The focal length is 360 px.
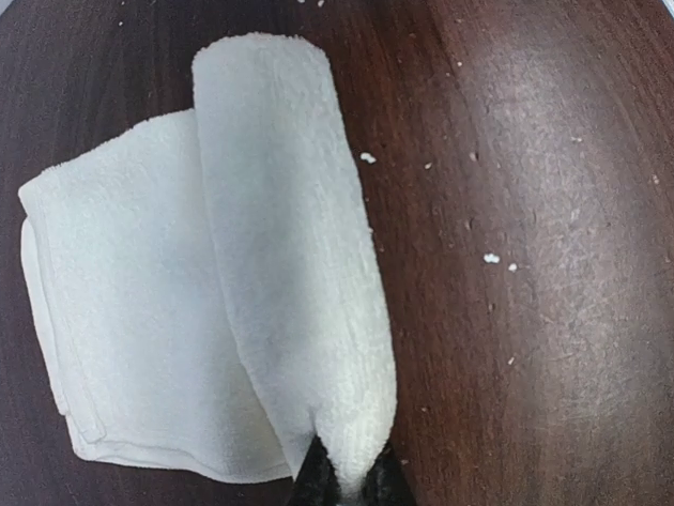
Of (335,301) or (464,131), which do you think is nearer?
(335,301)

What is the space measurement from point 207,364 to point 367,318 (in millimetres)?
57

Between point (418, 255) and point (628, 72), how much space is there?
0.110 meters

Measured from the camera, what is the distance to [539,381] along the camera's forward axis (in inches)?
3.70

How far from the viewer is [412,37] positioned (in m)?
0.114

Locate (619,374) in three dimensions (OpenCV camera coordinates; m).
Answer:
(0.091, 0.039, 0.087)

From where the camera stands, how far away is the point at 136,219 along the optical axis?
4.37 inches

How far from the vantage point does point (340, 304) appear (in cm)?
7.8

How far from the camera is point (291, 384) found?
0.078 metres

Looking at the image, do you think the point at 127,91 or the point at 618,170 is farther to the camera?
the point at 127,91

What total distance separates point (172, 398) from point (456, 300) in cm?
9.9

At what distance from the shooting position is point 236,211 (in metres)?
0.081

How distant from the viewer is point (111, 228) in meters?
0.113

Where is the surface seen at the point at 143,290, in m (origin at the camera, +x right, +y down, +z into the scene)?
(-0.066, 0.012, 0.111)

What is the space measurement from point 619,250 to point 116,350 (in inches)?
7.04

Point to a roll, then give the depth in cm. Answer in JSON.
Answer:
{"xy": [291, 264], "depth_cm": 7.8}

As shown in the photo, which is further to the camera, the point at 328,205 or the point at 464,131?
the point at 464,131

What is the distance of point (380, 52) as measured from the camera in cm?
11.7
